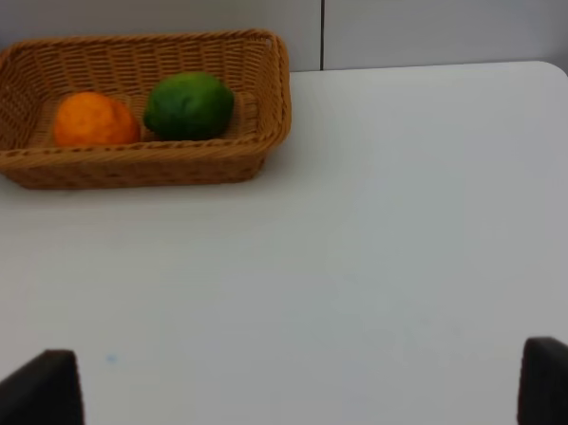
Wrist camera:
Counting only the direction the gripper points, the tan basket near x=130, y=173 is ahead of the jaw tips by 16.1 inches.
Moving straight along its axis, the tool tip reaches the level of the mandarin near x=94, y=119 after 16.1 inches.
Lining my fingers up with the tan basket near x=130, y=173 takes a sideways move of 5.1 inches to the left.
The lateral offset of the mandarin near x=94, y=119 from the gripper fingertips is 6.1 inches to the left.
